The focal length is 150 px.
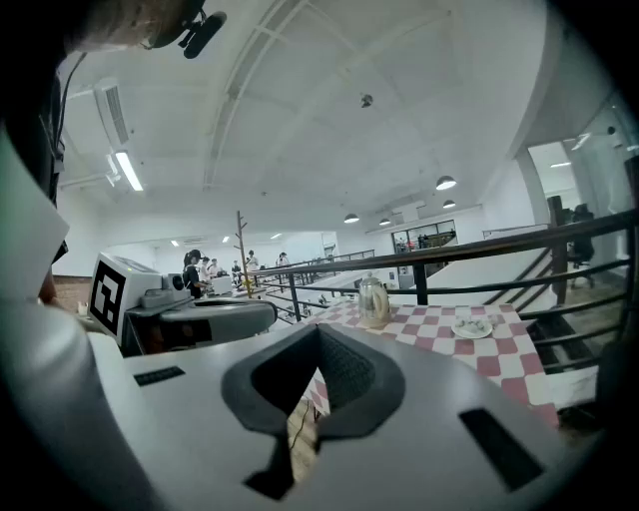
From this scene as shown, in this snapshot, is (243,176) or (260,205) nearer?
(243,176)

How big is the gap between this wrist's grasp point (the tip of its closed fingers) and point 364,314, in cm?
64.3

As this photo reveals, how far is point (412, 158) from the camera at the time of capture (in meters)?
3.376

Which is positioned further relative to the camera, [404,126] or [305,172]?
[305,172]

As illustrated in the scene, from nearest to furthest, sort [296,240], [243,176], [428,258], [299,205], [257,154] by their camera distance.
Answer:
[428,258], [257,154], [243,176], [299,205], [296,240]

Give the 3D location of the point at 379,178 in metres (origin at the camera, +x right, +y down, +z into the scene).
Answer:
(1.927, -2.418, 4.435)

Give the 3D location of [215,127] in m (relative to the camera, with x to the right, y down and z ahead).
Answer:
(-1.709, -2.030, 1.713)

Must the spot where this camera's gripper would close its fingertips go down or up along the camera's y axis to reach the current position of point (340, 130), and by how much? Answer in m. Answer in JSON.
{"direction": "up", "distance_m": 2.627}

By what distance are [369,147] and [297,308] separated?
3886 millimetres

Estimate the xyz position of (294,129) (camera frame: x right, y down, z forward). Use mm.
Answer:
(-522, -2415, 2449)

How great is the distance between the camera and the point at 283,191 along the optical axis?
14.602ft

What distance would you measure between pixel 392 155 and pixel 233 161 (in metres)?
3.967

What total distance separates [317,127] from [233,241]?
437.8 cm

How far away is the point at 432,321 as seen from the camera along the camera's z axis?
0.516 m

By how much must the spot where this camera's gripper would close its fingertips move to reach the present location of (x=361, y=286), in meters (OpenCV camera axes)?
(0.204, 0.113, 0.589)

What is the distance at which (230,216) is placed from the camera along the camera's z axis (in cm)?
409.9

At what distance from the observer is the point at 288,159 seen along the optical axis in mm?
3262

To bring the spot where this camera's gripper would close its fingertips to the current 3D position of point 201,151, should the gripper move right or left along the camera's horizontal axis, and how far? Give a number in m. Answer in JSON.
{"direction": "left", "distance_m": 2.290}

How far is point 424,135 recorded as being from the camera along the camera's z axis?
2.538 meters

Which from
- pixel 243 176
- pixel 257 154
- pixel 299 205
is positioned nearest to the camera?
pixel 257 154

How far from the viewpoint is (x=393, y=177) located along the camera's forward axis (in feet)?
14.258

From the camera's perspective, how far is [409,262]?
2.627ft

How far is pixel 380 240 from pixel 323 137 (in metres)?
4.847

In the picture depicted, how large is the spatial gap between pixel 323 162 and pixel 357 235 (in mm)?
3378

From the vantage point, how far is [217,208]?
3797 millimetres

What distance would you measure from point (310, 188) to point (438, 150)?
3870 mm

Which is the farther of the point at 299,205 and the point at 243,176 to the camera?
the point at 299,205
